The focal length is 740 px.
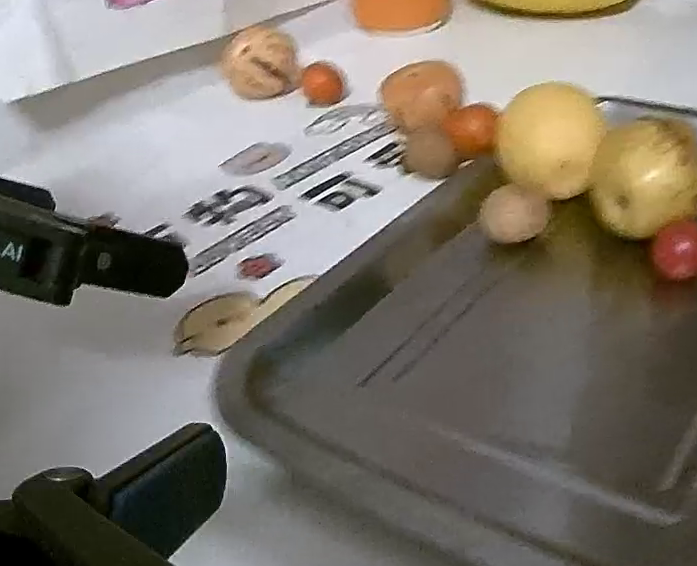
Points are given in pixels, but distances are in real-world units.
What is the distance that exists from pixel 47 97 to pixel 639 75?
39.3 cm

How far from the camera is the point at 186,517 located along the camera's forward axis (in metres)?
0.115

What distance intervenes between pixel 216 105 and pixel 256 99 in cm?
2.7

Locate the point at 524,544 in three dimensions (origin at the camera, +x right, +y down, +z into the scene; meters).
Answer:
(0.044, 0.069, 0.184)

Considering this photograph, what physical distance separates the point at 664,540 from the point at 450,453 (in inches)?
2.84

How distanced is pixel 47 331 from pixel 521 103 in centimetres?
23.7

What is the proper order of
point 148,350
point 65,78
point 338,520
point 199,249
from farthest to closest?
point 65,78, point 199,249, point 148,350, point 338,520

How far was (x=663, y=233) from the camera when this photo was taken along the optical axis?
276 mm

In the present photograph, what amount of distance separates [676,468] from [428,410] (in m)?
0.083

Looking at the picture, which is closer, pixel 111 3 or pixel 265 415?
pixel 265 415

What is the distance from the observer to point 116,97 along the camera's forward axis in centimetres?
48.3

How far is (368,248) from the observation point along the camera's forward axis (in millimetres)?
308

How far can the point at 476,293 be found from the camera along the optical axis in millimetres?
294

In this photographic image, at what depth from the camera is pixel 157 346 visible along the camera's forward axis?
0.291 m

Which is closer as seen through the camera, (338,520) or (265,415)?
(338,520)

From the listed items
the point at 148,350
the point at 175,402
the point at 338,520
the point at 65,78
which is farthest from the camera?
the point at 65,78

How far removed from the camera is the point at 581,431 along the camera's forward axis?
22.6 cm

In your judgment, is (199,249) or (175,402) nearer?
(175,402)

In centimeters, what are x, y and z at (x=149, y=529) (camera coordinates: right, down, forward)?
(-3.0, 3.6, 10.4)

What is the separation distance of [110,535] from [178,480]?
1.39 inches

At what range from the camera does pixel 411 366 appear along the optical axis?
0.871ft

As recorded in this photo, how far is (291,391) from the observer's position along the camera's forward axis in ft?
0.854

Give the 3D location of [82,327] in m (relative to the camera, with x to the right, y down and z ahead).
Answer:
(-0.115, 0.020, 0.308)
